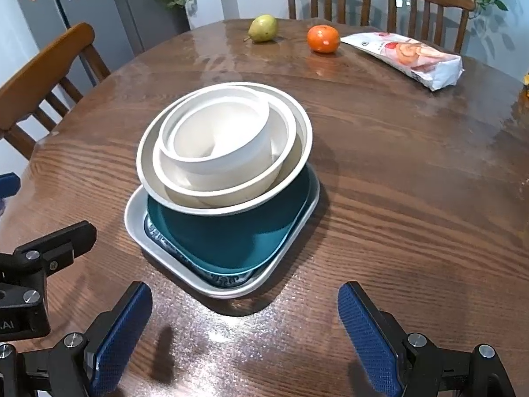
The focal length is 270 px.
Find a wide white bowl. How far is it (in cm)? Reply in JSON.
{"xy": [296, 160], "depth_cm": 19.1}
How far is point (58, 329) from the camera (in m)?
0.20
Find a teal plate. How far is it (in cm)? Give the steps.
Location: (237, 243)
Opposite edges: (168, 240), (300, 214)
Apparent size = sqrt((300 - 168)**2 + (240 - 214)**2) = 135 px
True size ~ 11.0 cm
Distance from the camera = focal length * true size / apparent size = 270 * 11.0 / 135 = 22.0 cm
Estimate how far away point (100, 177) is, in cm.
30.9
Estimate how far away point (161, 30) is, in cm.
116.5
